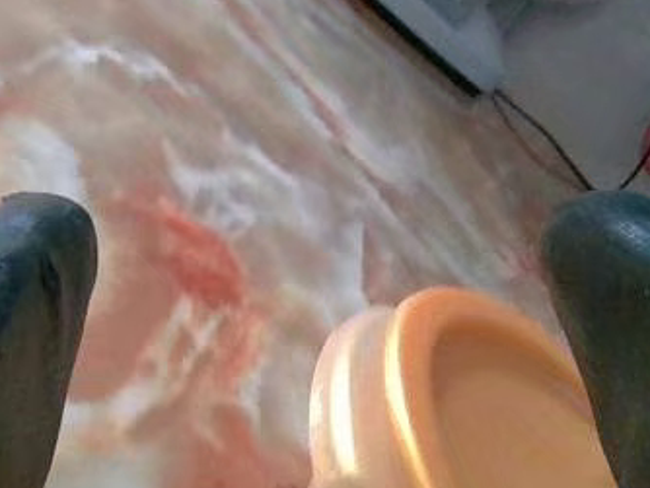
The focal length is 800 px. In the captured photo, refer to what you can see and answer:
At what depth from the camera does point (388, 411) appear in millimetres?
146

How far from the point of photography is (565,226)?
0.324 ft

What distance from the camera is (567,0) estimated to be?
3.386 ft

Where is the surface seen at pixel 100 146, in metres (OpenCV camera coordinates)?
(-0.072, -0.031, 0.250)

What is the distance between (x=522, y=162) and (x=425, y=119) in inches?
6.75

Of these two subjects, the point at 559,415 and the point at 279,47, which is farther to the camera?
the point at 279,47

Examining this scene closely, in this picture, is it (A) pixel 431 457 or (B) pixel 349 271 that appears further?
(B) pixel 349 271

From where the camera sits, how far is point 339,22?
598 millimetres

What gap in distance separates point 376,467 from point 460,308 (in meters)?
0.06

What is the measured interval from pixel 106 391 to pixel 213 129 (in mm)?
156

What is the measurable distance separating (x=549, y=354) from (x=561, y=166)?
631 millimetres

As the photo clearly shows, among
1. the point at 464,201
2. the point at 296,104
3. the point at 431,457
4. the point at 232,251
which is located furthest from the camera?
the point at 464,201

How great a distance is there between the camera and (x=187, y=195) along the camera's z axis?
26.7cm

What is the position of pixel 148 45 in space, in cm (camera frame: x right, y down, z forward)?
(-7.4, -8.4, 32.8)

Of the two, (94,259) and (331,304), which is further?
(331,304)

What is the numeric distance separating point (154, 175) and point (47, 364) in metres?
0.18

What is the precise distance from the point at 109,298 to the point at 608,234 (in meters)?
0.14

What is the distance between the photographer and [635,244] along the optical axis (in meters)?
0.09

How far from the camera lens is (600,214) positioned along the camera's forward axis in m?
0.09

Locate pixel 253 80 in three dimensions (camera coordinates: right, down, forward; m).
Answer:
(-0.035, -0.080, 0.385)

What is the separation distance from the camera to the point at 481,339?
0.641ft

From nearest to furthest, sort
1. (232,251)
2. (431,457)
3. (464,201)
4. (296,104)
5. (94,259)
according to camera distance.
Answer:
(94,259) → (431,457) → (232,251) → (296,104) → (464,201)

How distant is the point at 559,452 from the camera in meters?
0.20
